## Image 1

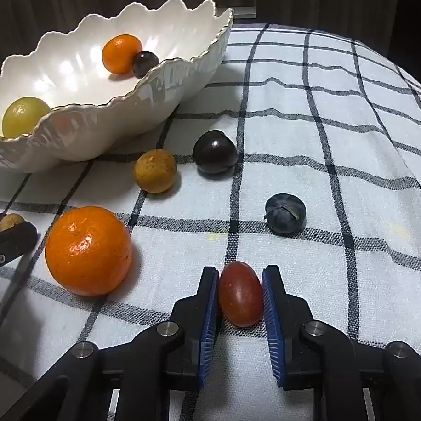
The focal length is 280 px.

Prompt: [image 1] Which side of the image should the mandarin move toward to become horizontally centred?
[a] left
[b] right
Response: [b] right

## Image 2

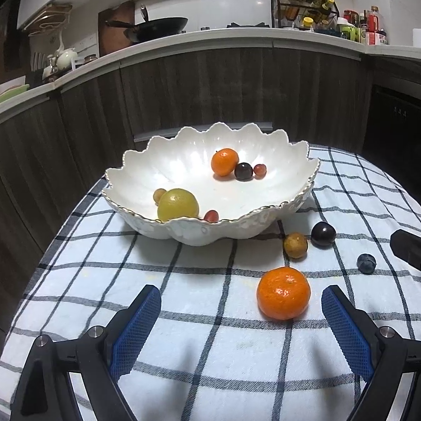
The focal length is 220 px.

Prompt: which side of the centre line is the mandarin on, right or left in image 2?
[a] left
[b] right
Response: [b] right

